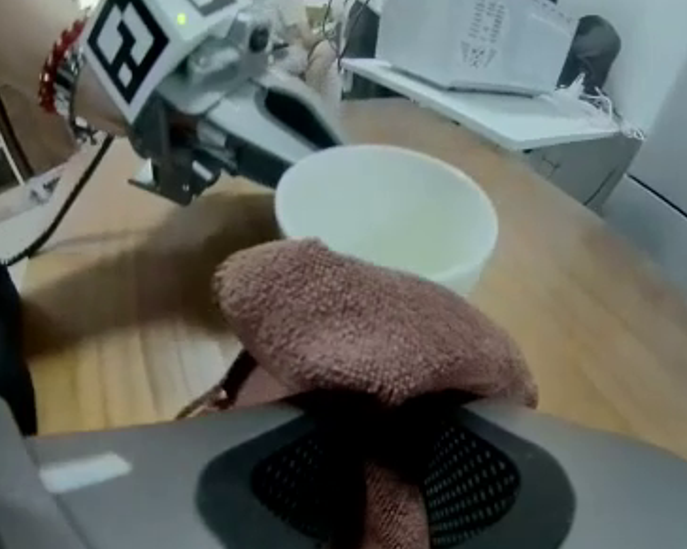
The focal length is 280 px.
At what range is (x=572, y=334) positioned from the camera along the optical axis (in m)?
0.175

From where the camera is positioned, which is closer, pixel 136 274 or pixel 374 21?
pixel 136 274

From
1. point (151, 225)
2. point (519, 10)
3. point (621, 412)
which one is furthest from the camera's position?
point (519, 10)

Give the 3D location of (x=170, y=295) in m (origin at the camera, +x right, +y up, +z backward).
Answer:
(-0.125, -0.016, -0.197)

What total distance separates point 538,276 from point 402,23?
2.131 ft

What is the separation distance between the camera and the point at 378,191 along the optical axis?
138mm

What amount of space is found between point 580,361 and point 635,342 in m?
0.074

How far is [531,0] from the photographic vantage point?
1.186ft

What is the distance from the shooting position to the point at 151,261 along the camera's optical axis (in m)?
0.216

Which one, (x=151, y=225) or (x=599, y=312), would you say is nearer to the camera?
(x=599, y=312)

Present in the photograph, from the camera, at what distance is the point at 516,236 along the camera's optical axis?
0.803ft

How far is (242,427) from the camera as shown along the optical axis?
70mm

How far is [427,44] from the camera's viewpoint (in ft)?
1.562

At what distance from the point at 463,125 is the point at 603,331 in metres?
0.413

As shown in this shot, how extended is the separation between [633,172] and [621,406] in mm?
831

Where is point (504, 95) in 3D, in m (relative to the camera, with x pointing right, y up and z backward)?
(0.403, 0.459, -0.567)

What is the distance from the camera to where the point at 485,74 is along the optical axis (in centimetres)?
48.7
